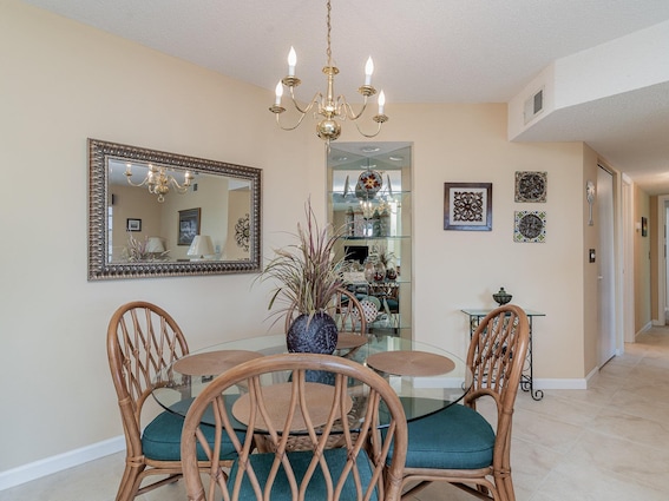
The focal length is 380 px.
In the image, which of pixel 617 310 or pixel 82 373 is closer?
pixel 82 373

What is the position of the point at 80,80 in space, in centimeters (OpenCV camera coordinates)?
(-147, -99, 226)

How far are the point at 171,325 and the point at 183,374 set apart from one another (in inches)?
17.8

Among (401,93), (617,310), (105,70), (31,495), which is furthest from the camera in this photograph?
(617,310)

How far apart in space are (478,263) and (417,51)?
1841 millimetres

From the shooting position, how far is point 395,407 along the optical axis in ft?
3.11

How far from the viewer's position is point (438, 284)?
132 inches

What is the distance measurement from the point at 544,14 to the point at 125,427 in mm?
2810

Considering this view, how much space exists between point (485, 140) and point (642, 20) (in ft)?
4.55

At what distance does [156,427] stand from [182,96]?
213 cm

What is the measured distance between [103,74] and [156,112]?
1.10ft

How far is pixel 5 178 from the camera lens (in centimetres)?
202

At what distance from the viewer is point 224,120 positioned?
2887 millimetres

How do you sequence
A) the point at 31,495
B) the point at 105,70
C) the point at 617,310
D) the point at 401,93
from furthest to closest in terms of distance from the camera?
the point at 617,310, the point at 401,93, the point at 105,70, the point at 31,495

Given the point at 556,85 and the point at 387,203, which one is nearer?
the point at 556,85

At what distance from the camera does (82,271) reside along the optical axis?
2252 millimetres

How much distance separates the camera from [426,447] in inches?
55.4

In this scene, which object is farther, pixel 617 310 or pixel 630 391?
pixel 617 310

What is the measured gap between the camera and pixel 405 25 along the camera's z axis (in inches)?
84.5

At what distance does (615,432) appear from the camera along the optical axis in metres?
2.46

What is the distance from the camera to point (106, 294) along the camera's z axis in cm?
234

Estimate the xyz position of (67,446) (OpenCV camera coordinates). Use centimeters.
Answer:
(-151, 111, 220)

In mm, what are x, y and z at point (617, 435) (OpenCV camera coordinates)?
(1869, 1221, 2417)
